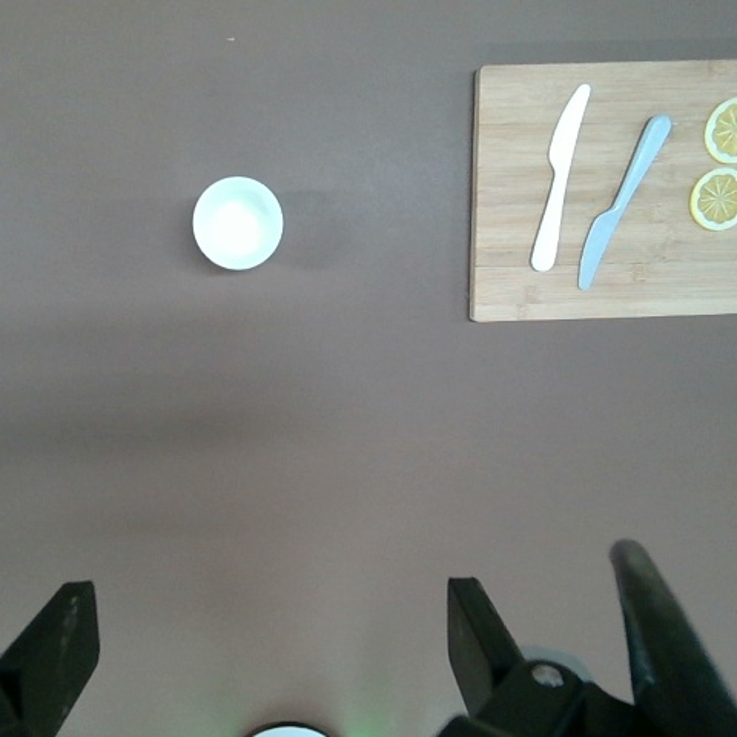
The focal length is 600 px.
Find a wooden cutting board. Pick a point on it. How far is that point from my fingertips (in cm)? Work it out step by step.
Where the fingertips would meet: pixel (271, 587), depth ≈ 16.4 cm
Wooden cutting board: pixel (664, 267), depth ≈ 59.7 cm
Ahead = object depth − fingertip depth = 59.7 − 16.4 = 43.3 cm
Right of the fingertips ≈ 36.9 cm
Down from the fingertips ≈ -16.4 cm
Distance = √(ahead² + right² + down²) = √(43.3² + 36.9² + (-16.4)²) = 59.2 cm
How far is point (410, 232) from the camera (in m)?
0.589
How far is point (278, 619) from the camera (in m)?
0.678
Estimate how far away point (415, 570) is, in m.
0.670
